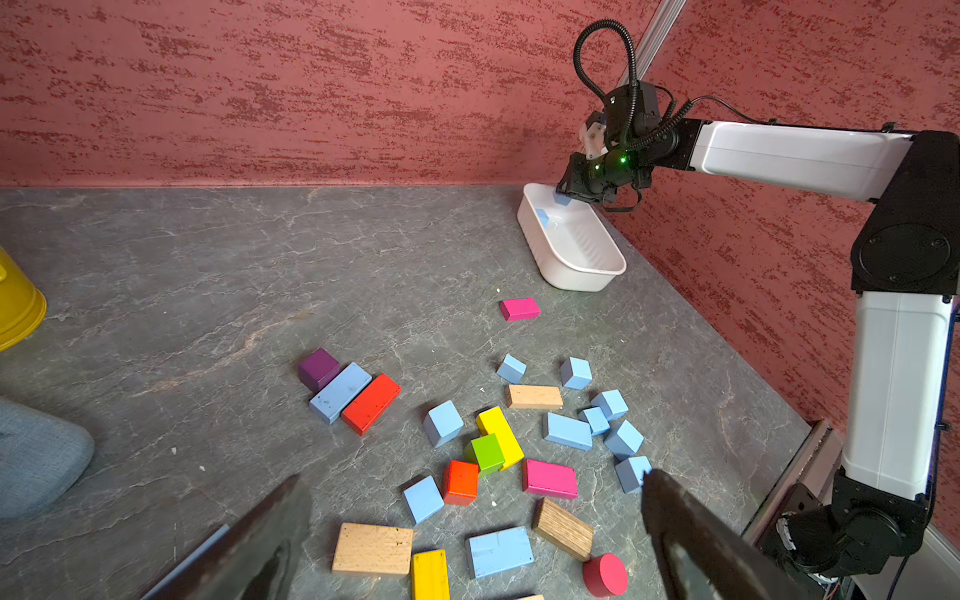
Suppose the purple cube located at (x=321, y=367) gets flicked horizontally so it leaves the picture as soon as possible. Does it go right or left? Format: JSON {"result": "left"}
For 'the gripper does not have the blue-grey block located at (x=565, y=430) on its ___ side' to be inaccurate in the camera view, which word goes in the blank, left or right? Format: JSON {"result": "right"}
Splitting the picture with one vertical line so the blue-grey block located at (x=565, y=430) and the purple cube located at (x=321, y=367) land on different sides, which side gets the blue-grey block located at (x=565, y=430): left or right? Format: JSON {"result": "right"}
